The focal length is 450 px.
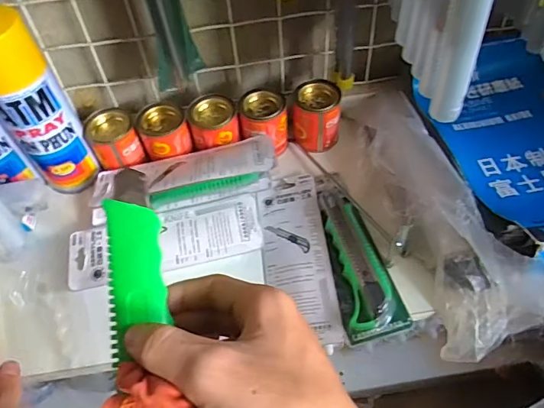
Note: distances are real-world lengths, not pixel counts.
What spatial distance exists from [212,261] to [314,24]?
0.300 metres

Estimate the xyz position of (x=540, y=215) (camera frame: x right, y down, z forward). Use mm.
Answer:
(237, 10, 395)

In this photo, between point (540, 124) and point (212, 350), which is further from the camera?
point (540, 124)

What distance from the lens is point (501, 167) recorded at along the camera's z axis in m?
0.449

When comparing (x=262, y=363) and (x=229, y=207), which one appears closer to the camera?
(x=262, y=363)

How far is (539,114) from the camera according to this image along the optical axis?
49.3 cm

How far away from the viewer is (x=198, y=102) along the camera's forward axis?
513mm

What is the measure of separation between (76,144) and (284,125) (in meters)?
0.232

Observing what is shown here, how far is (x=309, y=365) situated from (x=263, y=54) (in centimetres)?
43.5

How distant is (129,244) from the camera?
24.8cm

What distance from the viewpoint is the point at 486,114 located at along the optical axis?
19.58 inches

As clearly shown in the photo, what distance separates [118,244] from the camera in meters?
0.248

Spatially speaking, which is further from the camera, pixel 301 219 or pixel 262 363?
pixel 301 219

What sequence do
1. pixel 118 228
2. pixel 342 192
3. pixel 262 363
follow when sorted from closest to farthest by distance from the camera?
1. pixel 262 363
2. pixel 118 228
3. pixel 342 192

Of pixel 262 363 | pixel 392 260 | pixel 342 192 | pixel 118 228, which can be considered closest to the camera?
pixel 262 363

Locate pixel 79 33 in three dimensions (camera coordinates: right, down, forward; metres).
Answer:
(-0.209, -0.185, 0.485)

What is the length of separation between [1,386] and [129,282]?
0.209m

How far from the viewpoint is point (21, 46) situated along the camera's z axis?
1.305 ft

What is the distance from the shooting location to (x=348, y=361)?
685 millimetres

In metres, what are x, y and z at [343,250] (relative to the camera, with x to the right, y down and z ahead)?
(0.071, 0.047, 0.445)

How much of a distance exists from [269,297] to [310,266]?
0.758 feet

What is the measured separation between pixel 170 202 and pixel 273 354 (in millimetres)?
315

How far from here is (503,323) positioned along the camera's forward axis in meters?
0.411
